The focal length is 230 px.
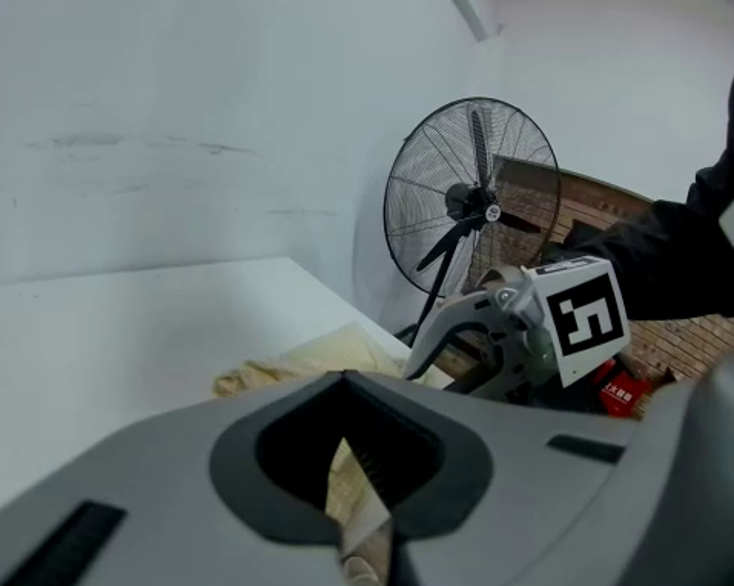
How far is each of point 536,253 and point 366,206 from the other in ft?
3.561

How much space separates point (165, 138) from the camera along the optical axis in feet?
0.986

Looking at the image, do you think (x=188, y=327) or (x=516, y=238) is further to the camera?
(x=516, y=238)

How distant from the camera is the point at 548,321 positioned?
0.166m

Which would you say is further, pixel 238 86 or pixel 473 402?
pixel 238 86

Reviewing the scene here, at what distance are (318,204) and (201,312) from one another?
466mm

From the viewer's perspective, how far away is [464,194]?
2.588 ft

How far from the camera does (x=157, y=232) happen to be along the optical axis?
381 mm

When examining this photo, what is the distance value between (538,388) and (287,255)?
26.15 inches

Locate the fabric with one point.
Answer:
(294, 368)

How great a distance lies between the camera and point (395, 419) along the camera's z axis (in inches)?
3.04

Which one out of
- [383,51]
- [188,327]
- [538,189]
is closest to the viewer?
[188,327]

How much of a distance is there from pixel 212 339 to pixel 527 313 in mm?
399

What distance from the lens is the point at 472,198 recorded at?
2.530ft

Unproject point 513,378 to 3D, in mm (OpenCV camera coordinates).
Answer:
(140, 84, 204)

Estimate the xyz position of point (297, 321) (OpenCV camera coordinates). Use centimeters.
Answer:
(-12.8, 5.5, 41.7)

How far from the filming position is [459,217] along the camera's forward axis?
0.816 m

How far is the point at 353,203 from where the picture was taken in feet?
2.537
